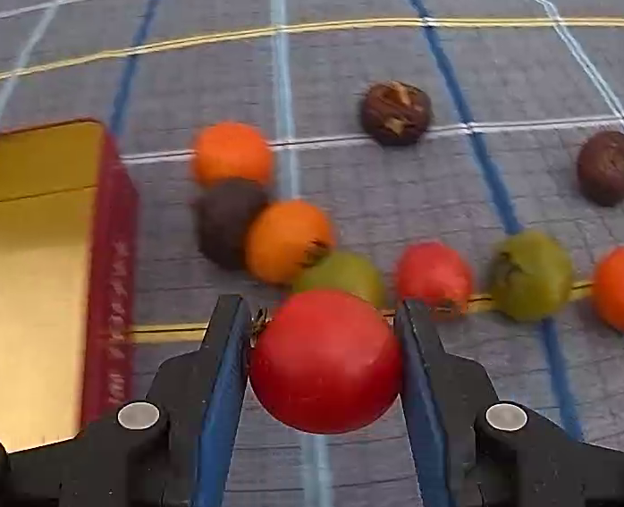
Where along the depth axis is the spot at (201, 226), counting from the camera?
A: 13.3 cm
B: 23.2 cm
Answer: B
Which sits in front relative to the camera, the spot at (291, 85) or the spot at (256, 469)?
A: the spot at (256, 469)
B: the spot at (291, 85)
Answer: A
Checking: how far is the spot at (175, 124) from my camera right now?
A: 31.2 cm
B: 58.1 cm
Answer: A
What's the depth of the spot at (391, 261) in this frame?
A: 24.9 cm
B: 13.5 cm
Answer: A
